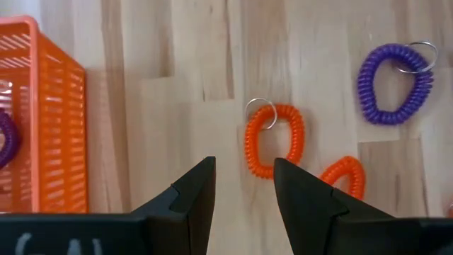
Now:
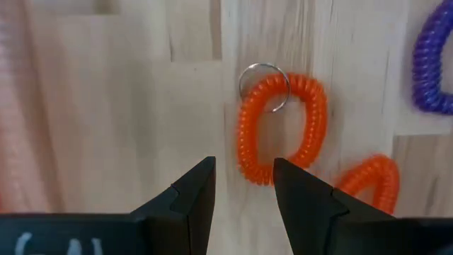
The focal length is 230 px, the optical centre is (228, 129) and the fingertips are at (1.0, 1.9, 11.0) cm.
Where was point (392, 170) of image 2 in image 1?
[358, 166]
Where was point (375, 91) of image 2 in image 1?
[337, 112]
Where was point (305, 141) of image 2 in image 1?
[291, 147]
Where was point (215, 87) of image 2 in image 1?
[230, 116]
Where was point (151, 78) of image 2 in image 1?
[191, 113]
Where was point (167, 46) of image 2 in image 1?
[201, 93]
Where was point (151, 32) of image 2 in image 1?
[192, 86]
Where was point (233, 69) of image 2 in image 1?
[241, 104]
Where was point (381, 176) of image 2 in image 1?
[350, 170]
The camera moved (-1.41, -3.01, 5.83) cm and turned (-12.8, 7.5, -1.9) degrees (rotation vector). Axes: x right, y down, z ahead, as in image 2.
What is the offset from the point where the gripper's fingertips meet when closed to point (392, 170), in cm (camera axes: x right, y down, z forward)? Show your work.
Same point in image 1: (358, 166)
Lens distortion: small
Corrected for the turn = (358, 166) rotated by (12.8, -7.5, 1.9) degrees = (319, 117)
Parallax in x = 319 − 392 = -73 px
Pixels from centre = 319 − 228 = 91 px
Depth = (focal length × move right − pixels from centre × move ahead) ÷ parallax = (230 × (-1.41) − 91 × 5.83) ÷ (-73) = (-324.3 − 530.53) ÷ (-73) = -854.83 ÷ (-73) = 11.7 cm
Right of the camera ≈ 8.5 cm
Down from the camera ≈ 2.1 cm
From the fingertips = (right, down, depth) − fingertips = (8.5, 2.1, 11.7) − (1.0, 1.9, 11.0) = (7.5, 0.2, 0.7) cm
Would closing now pinch that exact spot? no
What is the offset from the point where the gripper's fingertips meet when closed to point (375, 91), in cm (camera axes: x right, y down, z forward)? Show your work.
Same point in image 1: (337, 112)
Lens distortion: small
Corrected for the turn = (337, 112) rotated by (12.8, -7.5, 1.9) degrees = (307, 64)
Parallax in x = 307 − 375 = -68 px
Pixels from centre = 307 − 228 = 79 px
Depth = (focal length × move right − pixels from centre × move ahead) ÷ parallax = (230 × (-1.41) − 79 × 5.83) ÷ (-68) = (-324.3 − 460.57) ÷ (-68) = -784.87 ÷ (-68) = 11.5 cm
Right of the camera ≈ 7.5 cm
Down from the camera ≈ -1.9 cm
From the fingertips = (right, down, depth) − fingertips = (7.5, -1.9, 11.5) − (1.0, 1.9, 11.0) = (6.5, -3.8, 0.5) cm
Would closing now pinch that exact spot? no
